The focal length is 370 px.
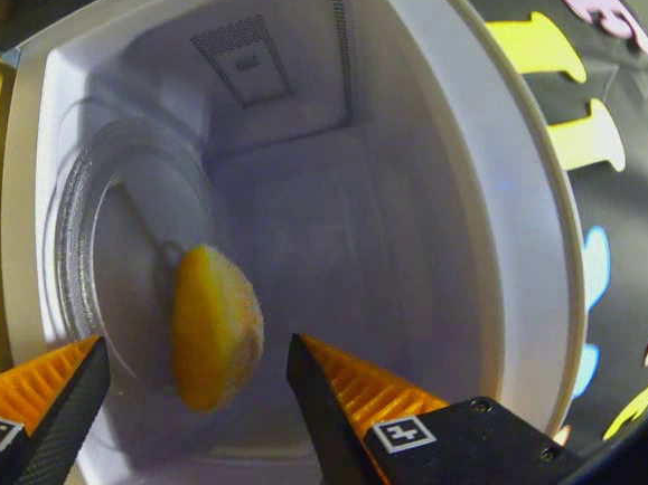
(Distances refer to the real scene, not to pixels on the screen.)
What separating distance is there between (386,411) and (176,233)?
0.676ft

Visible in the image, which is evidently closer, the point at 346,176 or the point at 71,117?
the point at 71,117

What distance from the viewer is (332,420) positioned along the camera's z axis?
99 millimetres

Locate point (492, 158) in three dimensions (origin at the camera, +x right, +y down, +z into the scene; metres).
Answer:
(0.060, -0.028, 0.109)

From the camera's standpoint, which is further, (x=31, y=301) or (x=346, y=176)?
(x=346, y=176)

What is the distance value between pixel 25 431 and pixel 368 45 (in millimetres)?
270

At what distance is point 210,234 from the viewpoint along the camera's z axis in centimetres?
31.6

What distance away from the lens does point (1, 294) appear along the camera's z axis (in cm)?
13.3

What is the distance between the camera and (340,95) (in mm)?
294

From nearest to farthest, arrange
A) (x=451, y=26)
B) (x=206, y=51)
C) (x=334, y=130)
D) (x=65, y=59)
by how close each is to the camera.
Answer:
(x=451, y=26), (x=65, y=59), (x=206, y=51), (x=334, y=130)

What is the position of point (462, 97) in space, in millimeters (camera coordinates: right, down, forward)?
(53, -53, 110)

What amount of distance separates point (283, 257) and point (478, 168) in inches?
11.77

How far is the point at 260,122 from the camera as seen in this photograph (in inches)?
12.69

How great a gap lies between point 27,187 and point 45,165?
1.5cm

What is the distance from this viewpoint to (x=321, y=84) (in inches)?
10.71

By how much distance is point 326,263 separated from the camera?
386mm

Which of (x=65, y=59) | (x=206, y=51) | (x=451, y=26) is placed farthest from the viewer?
(x=206, y=51)

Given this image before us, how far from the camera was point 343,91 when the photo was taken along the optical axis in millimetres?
284

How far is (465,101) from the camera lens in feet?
0.362

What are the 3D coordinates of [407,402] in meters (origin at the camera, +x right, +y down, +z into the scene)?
(0.032, 0.059, 0.106)

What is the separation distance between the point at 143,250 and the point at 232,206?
19.6cm

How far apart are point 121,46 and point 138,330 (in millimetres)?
191

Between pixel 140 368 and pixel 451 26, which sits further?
pixel 140 368
